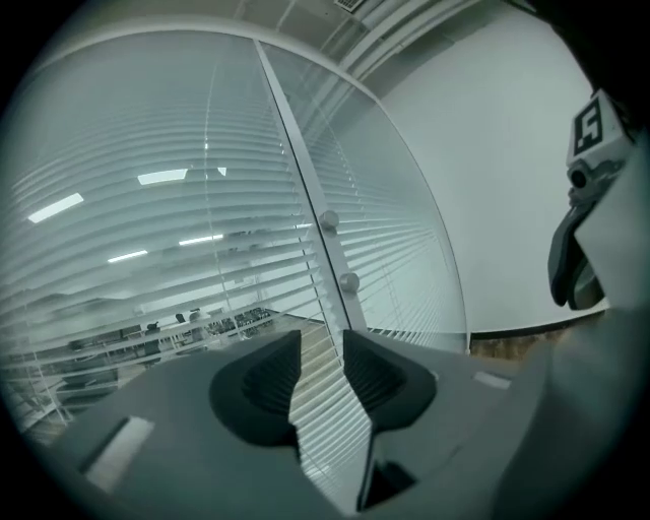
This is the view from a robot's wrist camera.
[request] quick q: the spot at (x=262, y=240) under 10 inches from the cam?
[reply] Yes.
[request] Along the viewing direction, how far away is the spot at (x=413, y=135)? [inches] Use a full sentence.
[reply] The camera sees the spot at (x=413, y=135) at a depth of 30.9 inches.
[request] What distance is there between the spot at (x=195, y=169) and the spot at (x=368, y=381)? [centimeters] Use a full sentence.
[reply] From the spot at (x=195, y=169) to the spot at (x=368, y=381) it is 24.7 centimeters.
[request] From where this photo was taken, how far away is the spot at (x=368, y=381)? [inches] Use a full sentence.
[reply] In camera coordinates, the spot at (x=368, y=381) has a depth of 2.6 inches.
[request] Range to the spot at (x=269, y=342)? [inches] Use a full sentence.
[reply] The camera is separated from the spot at (x=269, y=342) by 2.9 inches.
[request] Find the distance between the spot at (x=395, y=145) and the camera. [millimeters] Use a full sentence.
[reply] Along the camera's viewing axis, the spot at (x=395, y=145) is 678 millimeters out.
